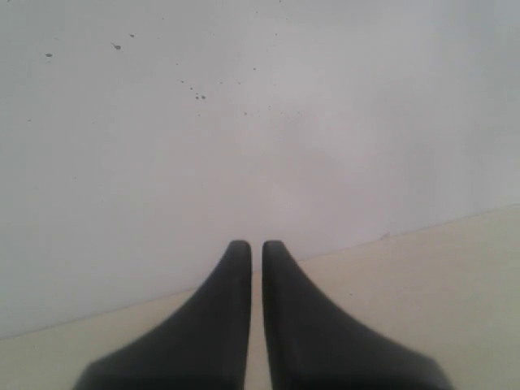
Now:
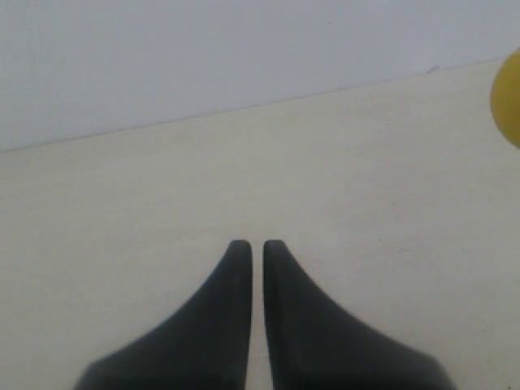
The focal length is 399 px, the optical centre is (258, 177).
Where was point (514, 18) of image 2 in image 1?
[442, 194]
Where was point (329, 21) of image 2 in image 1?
[284, 206]
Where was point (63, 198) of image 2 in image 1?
out of view
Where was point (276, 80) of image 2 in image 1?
hidden
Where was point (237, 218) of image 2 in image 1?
out of view
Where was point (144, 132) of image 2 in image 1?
[110, 320]
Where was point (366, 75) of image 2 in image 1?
[323, 248]
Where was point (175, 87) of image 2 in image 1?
[144, 272]
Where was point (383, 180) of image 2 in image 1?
hidden
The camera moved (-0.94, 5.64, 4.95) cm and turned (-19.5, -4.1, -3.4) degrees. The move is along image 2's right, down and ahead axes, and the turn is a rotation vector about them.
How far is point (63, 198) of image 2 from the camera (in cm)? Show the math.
In image 1: out of view, so can't triangulate
Estimated depth ≈ 51.3 cm
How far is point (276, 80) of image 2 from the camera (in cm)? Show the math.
In image 1: hidden, so can't triangulate
Estimated depth ≈ 62.9 cm
